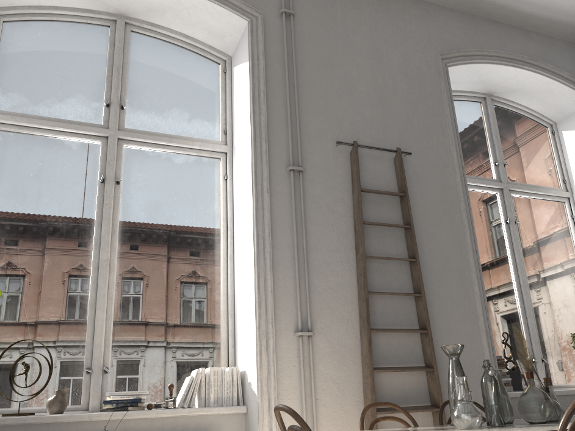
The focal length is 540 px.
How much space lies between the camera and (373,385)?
341 centimetres

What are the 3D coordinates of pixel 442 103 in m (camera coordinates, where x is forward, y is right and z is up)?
(4.66, 1.33, 0.97)

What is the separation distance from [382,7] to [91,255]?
3.22 metres

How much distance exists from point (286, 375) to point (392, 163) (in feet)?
6.08

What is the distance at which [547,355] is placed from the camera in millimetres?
4801

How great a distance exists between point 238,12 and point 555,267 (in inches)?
148

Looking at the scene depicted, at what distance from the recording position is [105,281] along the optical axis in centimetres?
359

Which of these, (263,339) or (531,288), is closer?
(263,339)

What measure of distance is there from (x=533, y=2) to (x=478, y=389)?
144 inches

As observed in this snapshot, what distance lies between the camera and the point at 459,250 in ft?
13.7

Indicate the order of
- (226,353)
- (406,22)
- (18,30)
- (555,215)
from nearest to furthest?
(226,353) → (18,30) → (406,22) → (555,215)

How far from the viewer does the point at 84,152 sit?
3884mm

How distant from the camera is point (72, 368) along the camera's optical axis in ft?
11.1

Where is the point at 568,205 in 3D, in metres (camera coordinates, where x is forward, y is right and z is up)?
(5.55, 2.91, 0.11)

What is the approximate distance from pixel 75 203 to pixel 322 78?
2059mm

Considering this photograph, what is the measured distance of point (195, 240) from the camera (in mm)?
3959

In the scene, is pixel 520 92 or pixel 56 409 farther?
pixel 520 92

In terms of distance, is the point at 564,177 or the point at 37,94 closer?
the point at 37,94

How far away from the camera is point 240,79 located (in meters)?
4.23

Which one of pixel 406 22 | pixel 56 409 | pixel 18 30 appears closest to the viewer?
pixel 56 409

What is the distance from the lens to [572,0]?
16.8 ft

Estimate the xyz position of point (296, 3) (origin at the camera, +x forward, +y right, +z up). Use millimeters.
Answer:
(4426, 72, 1724)

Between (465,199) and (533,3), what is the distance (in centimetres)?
222
